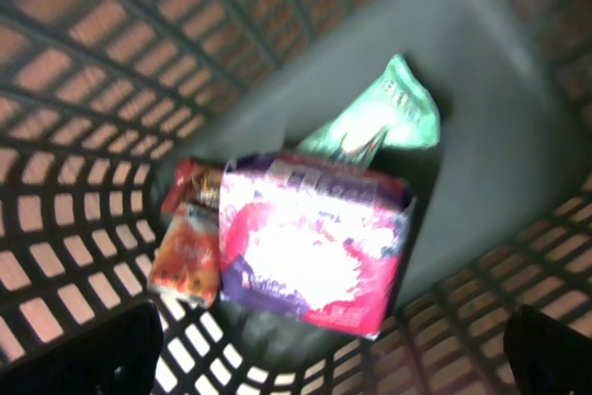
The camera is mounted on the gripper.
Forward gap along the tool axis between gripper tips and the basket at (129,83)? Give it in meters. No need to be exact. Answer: Around 0.15 meters.
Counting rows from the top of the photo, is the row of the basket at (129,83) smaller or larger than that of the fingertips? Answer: Smaller.
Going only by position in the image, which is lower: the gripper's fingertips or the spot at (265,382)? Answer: The spot at (265,382).
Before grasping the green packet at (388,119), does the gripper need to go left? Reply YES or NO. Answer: NO.
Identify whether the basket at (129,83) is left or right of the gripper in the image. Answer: Left.
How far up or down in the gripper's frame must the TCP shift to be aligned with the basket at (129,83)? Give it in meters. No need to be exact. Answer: Up: 0.04 meters.
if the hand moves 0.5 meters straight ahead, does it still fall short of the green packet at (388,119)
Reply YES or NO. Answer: NO.
